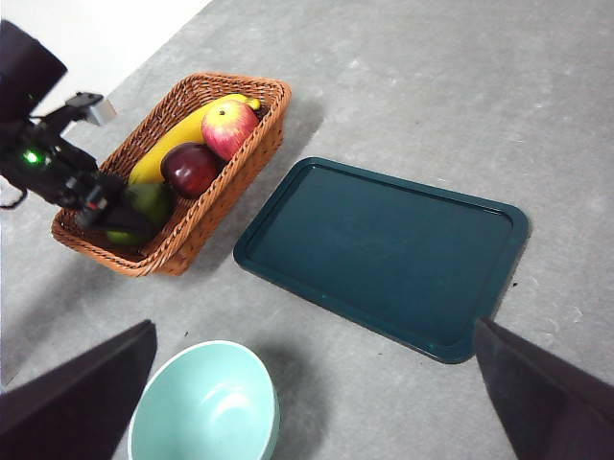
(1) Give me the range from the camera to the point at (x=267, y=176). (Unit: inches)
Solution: The point at (x=267, y=176) sits about 21.4 inches away.
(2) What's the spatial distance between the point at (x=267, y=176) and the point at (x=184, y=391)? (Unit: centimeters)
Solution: Estimated: 27.2 centimeters.
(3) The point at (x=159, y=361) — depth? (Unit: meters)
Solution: The depth is 0.433 meters.
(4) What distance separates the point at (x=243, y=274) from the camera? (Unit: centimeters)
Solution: About 46.4 centimeters from the camera.
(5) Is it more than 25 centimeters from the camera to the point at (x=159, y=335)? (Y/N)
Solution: Y.
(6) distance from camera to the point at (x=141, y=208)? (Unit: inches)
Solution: The camera is 19.2 inches from the point at (x=141, y=208).
